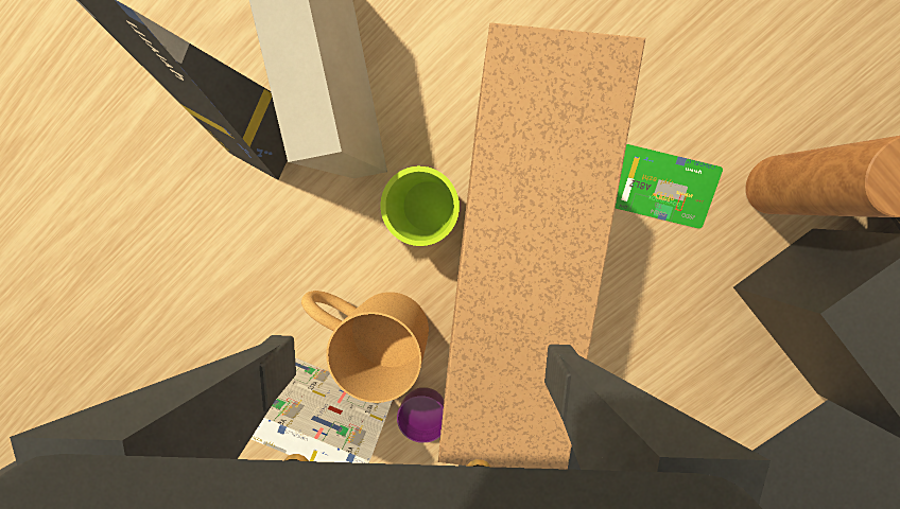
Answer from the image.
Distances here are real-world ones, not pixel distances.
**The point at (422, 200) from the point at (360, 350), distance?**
15.0cm.

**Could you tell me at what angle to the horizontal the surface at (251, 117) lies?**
90 degrees.

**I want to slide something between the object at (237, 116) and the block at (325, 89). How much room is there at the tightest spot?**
2.6cm.

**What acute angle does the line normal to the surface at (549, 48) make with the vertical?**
0 degrees.

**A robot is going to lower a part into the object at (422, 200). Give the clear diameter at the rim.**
4.9cm.

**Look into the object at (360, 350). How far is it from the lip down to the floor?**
5.4cm.

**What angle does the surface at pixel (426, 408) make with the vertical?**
90 degrees.

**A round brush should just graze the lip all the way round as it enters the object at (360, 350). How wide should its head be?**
7.0cm.

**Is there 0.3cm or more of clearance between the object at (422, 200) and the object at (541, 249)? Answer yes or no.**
Yes.

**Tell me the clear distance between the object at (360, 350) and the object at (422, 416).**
2.6cm.

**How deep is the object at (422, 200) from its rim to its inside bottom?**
5.6cm.

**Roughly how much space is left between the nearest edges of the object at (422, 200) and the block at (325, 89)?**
1.9cm.

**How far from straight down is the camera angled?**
9 degrees.

